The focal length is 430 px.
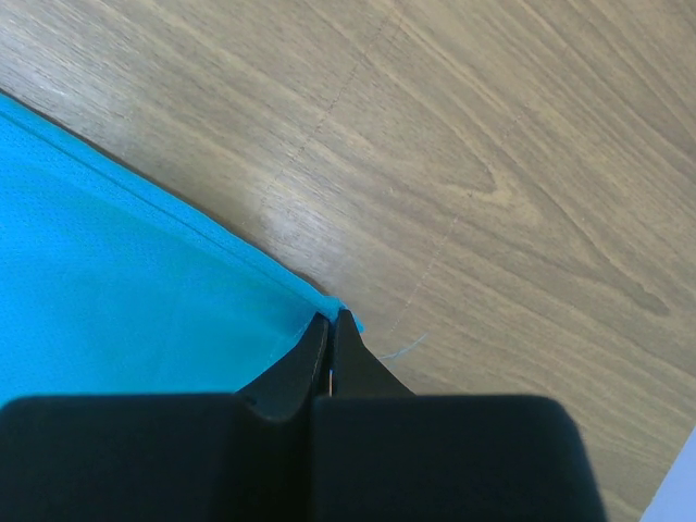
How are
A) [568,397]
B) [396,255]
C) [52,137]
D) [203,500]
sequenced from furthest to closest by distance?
[568,397]
[396,255]
[52,137]
[203,500]

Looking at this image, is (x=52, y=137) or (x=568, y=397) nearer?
(x=52, y=137)

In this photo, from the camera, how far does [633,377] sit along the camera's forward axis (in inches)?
9.22

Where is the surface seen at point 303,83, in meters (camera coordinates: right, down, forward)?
(-0.017, -0.065, 0.153)

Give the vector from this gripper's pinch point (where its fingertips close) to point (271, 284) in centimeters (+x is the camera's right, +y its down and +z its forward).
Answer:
(-2.4, -1.2, 0.9)

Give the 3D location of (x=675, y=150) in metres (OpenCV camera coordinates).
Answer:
(0.164, -0.057, 0.213)

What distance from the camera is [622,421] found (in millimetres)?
238

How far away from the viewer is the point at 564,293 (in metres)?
0.208

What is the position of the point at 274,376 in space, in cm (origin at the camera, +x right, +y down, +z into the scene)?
(-1.6, 2.3, 8.9)

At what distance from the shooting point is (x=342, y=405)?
0.114 feet

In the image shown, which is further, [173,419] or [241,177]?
[241,177]

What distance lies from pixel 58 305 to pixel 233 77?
96mm

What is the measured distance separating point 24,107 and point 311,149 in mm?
90

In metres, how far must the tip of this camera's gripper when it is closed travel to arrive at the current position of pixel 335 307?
0.017

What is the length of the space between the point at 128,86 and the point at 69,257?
0.059 m

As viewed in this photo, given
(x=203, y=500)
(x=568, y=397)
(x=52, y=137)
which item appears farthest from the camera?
(x=568, y=397)

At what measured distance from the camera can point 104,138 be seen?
0.138 m

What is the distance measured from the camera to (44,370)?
145 mm

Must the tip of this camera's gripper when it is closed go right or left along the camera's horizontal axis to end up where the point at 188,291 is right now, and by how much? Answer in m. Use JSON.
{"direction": "left", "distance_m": 0.052}

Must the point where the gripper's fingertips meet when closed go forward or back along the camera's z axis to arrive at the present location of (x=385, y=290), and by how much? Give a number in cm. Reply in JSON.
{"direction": "forward", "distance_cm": 2.9}

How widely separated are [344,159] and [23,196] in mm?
106

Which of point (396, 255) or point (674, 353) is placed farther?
point (674, 353)

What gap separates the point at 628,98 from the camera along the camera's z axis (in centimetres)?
19.9

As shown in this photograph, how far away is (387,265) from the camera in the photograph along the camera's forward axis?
176 mm

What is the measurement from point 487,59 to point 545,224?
77 millimetres

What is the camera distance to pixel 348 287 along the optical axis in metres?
0.173
